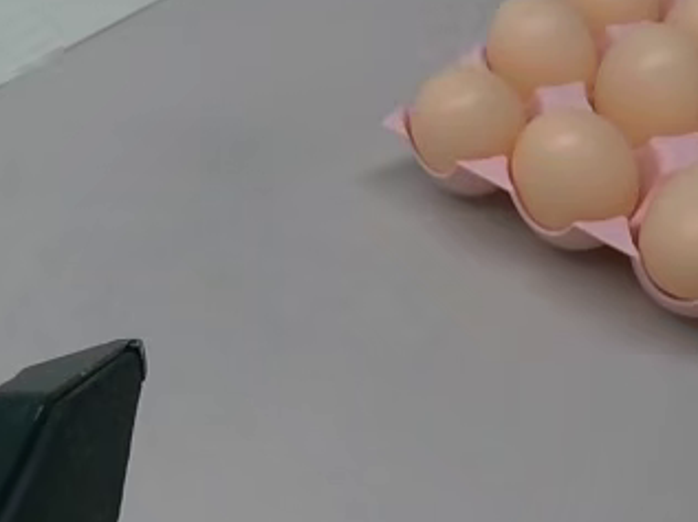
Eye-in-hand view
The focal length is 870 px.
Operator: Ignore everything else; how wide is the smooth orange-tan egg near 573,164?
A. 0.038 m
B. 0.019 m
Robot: A.
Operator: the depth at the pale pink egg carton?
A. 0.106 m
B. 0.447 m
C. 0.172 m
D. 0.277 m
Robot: D.
